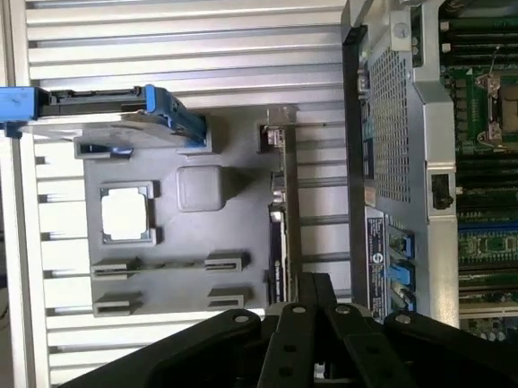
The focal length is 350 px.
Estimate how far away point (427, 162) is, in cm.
19.6
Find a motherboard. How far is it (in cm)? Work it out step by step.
Location: (508, 65)
Opposite edges: (507, 18), (507, 339)
Size in pixels = 339 − 18 = 321 px
Physical size ≈ 31.7 cm
Depth = focal length × physical size ÷ size in pixels = 350 × 31.7 ÷ 321 = 34.6 cm
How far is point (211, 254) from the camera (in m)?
0.35
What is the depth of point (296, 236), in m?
0.36
